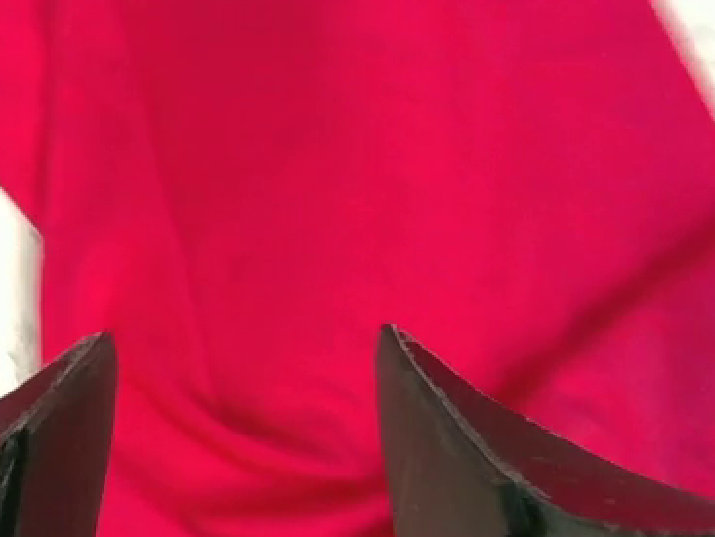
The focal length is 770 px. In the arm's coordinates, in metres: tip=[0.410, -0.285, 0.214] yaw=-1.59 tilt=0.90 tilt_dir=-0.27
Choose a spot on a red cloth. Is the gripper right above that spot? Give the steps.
Red cloth: at (311, 63)
Spot straight below the gripper: (118, 294)
Gap right in the picture ≈ 0.089 m
Gap up in the picture ≈ 0.106 m
Picture right, in the arm's axes = (cos(yaw), sin(yaw)) = (cos(-1.59), sin(-1.59)) = (-0.019, -1.000)
Picture up, in the arm's axes = (-sin(yaw), cos(yaw)) = (1.000, -0.019)
Move = gap right · picture right + gap up · picture up = 0.089 · (-0.019, -1.000) + 0.106 · (1.000, -0.019) = (0.104, -0.091) m
New position = tip + move = (0.410, -0.285) + (0.104, -0.091) = (0.514, -0.376) m
Distance to move = √(0.104² + (-0.091)²) = 0.138 m
Lined up (within 0.02 m)? 0.138 ≥ 0.02, so no
